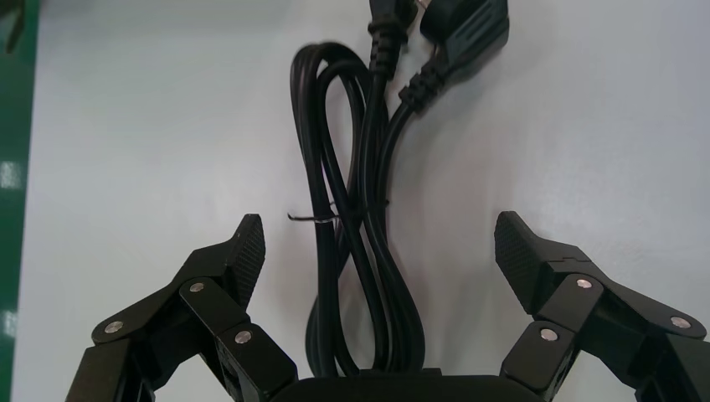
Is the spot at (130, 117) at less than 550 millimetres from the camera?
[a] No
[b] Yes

[b]

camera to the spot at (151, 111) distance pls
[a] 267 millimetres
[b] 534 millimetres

[a]

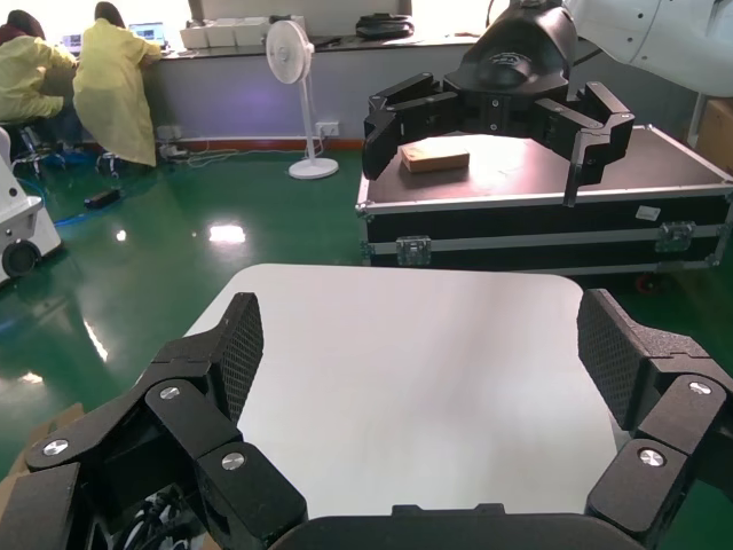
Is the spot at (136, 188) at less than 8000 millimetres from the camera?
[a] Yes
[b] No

[a]

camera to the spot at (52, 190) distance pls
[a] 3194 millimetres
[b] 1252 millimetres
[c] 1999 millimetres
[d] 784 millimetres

[a]

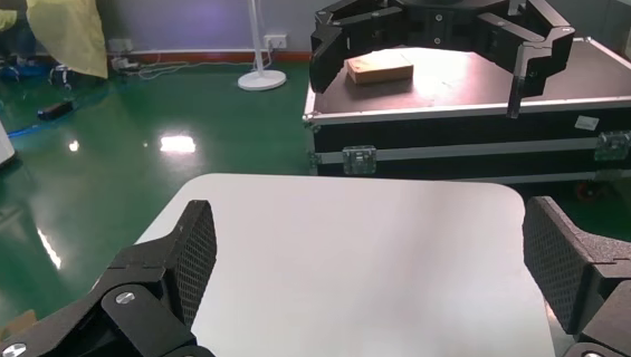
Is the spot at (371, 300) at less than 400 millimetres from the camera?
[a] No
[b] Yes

[a]

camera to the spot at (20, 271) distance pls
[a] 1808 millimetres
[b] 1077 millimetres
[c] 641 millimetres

[a]

